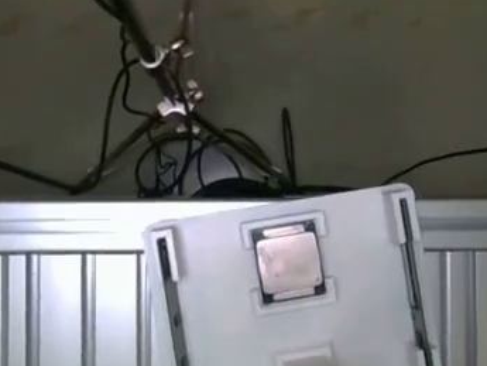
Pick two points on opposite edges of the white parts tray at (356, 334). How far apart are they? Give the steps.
True size ≈ 18.8 cm
Edges: (156, 348), (423, 308)
Size in the image = √((423 − 156)² + (348 − 308)²) = 270 px
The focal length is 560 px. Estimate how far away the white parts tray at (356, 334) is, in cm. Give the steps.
Distance = focal length × true size ÷ size in the image = 560 × 18.8 ÷ 270 = 39.0 cm
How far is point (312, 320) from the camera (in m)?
0.393
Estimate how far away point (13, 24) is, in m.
1.260
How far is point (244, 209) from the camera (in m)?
0.396
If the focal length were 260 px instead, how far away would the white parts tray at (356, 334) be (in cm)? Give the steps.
Distance = focal length × true size ÷ size in the image = 260 × 18.8 ÷ 270 = 18.1 cm
